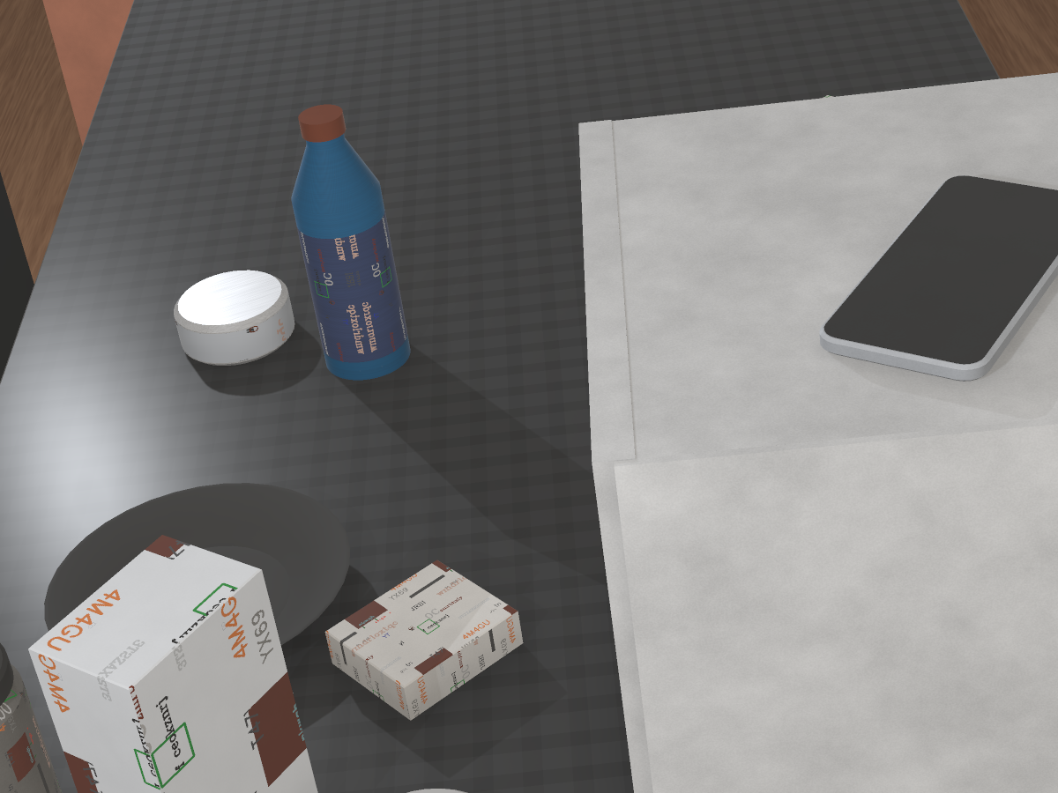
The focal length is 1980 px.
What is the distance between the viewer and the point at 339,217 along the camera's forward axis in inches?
52.52

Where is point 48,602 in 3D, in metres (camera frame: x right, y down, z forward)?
(-0.291, 0.124, 1.199)

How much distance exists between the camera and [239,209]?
164.8 cm

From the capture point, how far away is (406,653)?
1116mm

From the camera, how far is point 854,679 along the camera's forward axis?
0.84 m

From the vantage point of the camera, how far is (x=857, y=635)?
2.723 feet

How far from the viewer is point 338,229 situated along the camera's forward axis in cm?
133.9

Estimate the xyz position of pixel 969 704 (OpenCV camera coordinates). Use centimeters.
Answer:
(18.9, 13.2, 85.1)

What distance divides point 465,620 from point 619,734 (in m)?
0.12

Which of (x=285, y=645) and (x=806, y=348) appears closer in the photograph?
(x=806, y=348)

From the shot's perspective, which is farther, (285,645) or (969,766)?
(285,645)

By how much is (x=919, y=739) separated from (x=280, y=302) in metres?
0.71

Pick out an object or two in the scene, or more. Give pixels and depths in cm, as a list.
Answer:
- bottle [347, 253]: 135.0 cm
- can [234, 317]: 143.1 cm

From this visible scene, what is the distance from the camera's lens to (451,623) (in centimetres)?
113.3

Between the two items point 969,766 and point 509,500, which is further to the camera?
point 509,500

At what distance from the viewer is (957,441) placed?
0.77m

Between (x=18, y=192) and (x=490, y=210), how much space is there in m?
1.74

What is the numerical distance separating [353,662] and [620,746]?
16.4 centimetres
